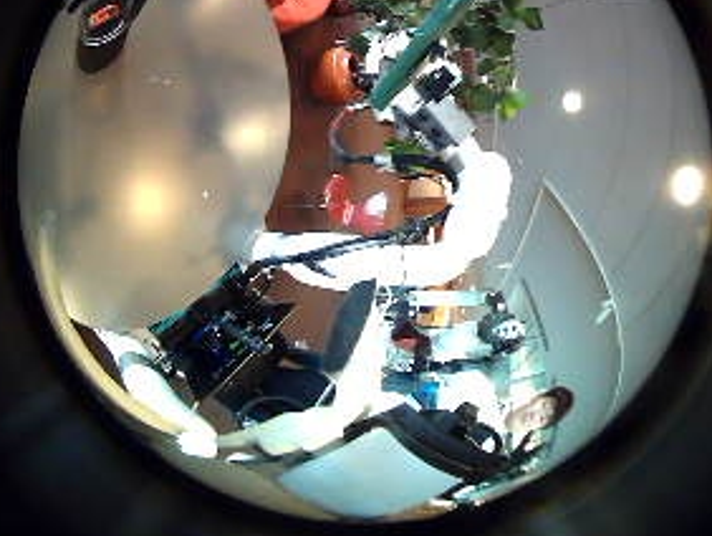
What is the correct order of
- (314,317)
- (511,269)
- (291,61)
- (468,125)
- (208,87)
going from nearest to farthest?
1. (468,125)
2. (208,87)
3. (291,61)
4. (314,317)
5. (511,269)

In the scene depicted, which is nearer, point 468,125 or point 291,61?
point 468,125

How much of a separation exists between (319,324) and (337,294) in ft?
1.682

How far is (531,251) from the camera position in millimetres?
2393

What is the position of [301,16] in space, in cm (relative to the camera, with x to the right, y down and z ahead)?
(-45.0, -159.2, 48.0)

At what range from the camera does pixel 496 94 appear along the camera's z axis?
0.864 metres

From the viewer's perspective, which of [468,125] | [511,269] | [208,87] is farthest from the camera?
[511,269]

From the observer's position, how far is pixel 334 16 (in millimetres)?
1043

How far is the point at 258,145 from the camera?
39.5 centimetres

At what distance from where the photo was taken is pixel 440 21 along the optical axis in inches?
2.61

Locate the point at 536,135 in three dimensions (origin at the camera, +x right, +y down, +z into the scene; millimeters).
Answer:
(2680, -1518, 1577)

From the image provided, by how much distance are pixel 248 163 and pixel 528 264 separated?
3.676 meters

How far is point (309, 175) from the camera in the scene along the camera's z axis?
1.754m

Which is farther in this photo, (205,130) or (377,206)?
(377,206)

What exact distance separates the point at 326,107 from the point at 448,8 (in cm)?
230.7

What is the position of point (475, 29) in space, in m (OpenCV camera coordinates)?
(0.954, -1.607, 0.452)

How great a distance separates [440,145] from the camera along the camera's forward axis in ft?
0.645

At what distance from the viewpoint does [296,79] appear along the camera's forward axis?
3.715 ft

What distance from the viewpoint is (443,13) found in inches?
2.27

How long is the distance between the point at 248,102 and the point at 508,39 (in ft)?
5.958

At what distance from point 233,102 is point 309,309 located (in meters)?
2.146

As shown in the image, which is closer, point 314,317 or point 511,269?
point 314,317

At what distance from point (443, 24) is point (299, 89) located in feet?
6.249
